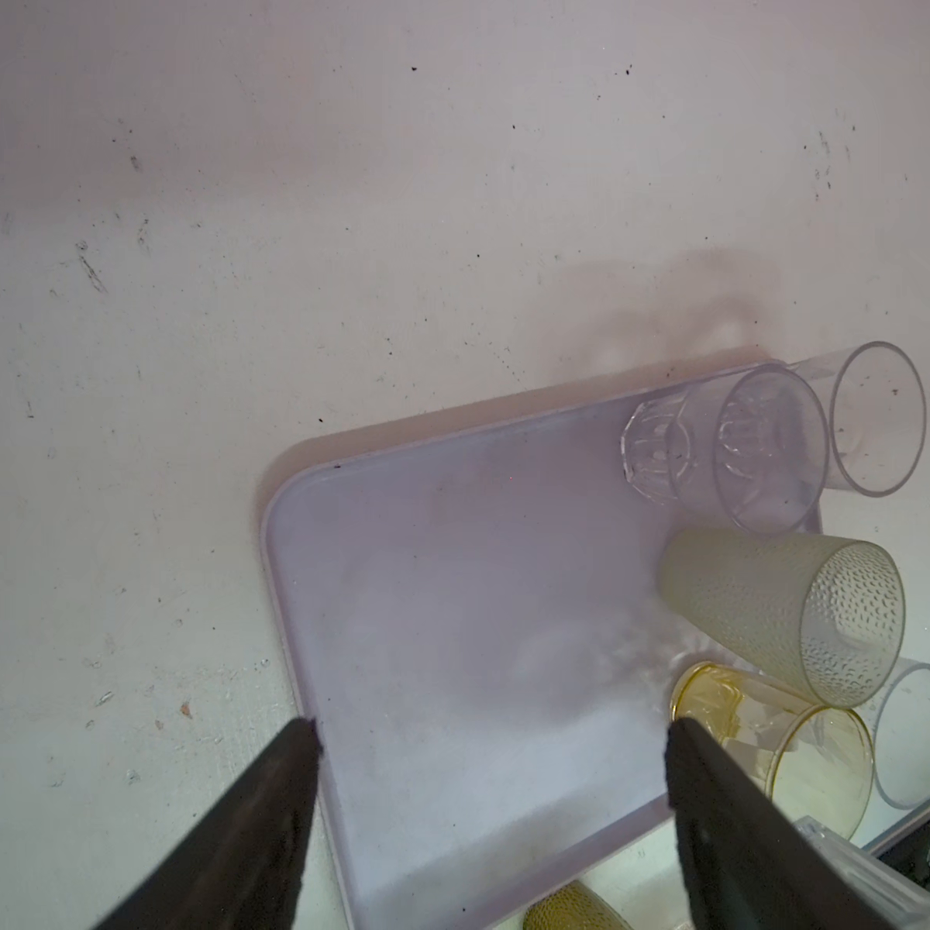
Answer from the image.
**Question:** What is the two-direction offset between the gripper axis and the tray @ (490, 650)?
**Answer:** 0.3 centimeters to the right, then 14.6 centimeters down

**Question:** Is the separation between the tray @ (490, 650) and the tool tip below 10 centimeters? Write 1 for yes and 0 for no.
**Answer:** 0

